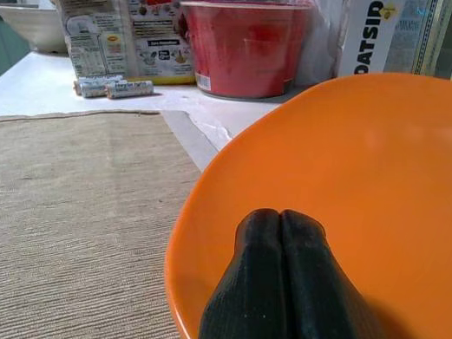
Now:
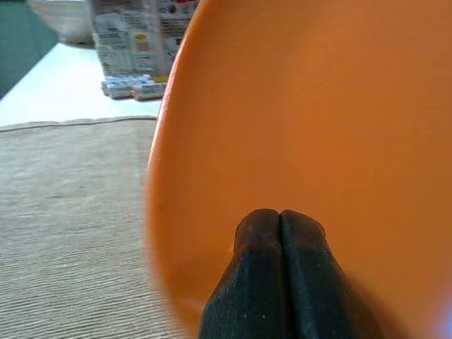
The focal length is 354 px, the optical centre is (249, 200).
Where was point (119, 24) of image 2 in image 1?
[91, 27]
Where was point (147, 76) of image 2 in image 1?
[120, 77]
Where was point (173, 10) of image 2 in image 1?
[144, 13]
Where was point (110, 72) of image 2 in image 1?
[83, 74]
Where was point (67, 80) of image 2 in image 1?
[39, 82]
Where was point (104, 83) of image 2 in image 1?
[77, 83]
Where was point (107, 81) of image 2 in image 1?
[79, 81]
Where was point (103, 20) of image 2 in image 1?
[75, 23]
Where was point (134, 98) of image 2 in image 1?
[108, 97]
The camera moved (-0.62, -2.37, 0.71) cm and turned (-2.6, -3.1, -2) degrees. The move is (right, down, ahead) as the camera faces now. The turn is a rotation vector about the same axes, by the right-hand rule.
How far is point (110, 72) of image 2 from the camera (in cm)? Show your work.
Same point in image 1: (83, 74)
Lens distortion: small
With the camera's turn undone = (83, 74) rotated by (2.6, 3.1, 2) degrees = (108, 53)
Shift in y = 53 - 72 = -19 px
Pixels from centre = 53 - 200 = -147 px
Depth = (focal length * move down - pixels from centre * move ahead) / shift = (354 * (-2.37) - (-147) * 0.71) / (-19) = (-838.98 - (-104.37)) / (-19) = -734.61 / (-19) = 38.7 cm
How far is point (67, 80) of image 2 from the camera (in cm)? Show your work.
Same point in image 1: (39, 82)
Lens distortion: small
With the camera's turn undone = (39, 82) rotated by (2.6, 3.1, 2) degrees = (65, 61)
Shift in y = 61 - 80 = -19 px
Pixels from centre = 61 - 200 = -139 px
Depth = (focal length * move down - pixels from centre * move ahead) / shift = (354 * (-2.37) - (-139) * 0.71) / (-19) = (-838.98 - (-98.69)) / (-19) = -740.29 / (-19) = 39.0 cm
